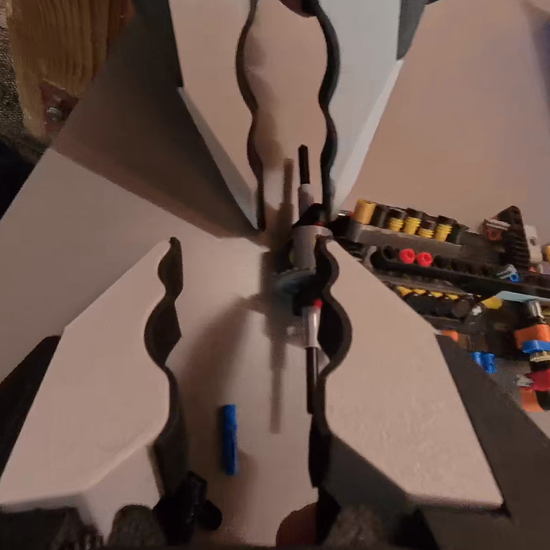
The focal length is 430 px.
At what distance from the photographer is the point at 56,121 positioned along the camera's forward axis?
84.0cm

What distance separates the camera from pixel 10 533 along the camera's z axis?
0.05 metres

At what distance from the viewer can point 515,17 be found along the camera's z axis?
1.086 feet

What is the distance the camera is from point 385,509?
0.215 ft

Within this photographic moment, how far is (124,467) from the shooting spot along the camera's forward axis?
0.209 ft

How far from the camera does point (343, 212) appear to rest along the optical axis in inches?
8.17

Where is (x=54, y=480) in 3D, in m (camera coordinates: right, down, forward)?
(-0.033, 0.031, 0.061)

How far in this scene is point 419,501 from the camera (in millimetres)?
63

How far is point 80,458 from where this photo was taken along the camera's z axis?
0.06 m

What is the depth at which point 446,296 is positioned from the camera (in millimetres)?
175

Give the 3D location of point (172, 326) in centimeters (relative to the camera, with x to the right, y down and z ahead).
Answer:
(-2.6, 1.3, 10.4)
